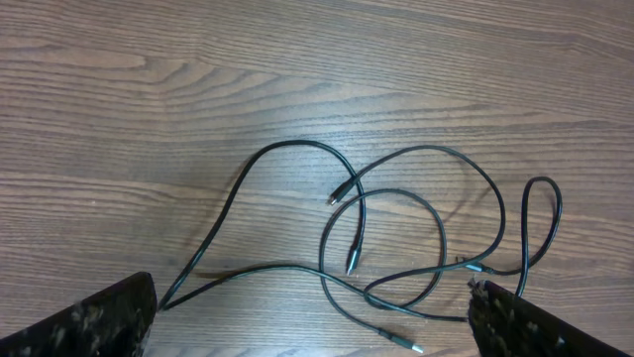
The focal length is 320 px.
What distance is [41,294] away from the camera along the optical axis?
303 mm

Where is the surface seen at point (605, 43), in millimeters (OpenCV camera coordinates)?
(361, -171, 400)

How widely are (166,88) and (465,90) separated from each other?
0.326 metres

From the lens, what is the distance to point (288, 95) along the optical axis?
0.339m

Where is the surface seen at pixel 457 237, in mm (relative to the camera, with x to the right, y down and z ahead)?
(160, 67, 369)

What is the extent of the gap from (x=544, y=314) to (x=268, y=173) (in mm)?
286

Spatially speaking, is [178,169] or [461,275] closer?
[178,169]

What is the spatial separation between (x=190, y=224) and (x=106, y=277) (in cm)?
9.4

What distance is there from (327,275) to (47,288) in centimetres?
27.1

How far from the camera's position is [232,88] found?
330mm

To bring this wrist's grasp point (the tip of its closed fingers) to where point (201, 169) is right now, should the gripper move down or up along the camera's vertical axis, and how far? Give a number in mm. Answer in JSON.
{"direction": "up", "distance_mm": 44}

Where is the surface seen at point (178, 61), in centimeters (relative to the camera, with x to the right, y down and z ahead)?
(-14.0, -11.8, 32.2)

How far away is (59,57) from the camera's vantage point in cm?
30.6

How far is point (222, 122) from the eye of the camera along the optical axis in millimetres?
329

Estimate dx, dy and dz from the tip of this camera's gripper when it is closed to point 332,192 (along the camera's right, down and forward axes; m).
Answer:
(0.016, -0.019, 0.251)

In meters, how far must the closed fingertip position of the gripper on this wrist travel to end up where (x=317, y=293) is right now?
0.264

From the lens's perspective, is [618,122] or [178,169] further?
[618,122]

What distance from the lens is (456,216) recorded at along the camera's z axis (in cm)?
36.9

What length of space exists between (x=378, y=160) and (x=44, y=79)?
1.115ft

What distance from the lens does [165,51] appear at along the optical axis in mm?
321

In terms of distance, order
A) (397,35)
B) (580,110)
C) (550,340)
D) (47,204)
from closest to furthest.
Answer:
(550,340), (47,204), (397,35), (580,110)

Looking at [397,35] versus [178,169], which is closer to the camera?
[178,169]

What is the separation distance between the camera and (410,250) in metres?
0.360

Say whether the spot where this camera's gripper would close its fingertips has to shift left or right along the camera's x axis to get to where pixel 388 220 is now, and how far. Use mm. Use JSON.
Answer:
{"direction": "right", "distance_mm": 79}

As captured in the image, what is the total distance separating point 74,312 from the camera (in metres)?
0.066

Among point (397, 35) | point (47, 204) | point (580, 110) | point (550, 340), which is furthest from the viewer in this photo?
point (580, 110)

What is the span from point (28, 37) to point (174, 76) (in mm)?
135
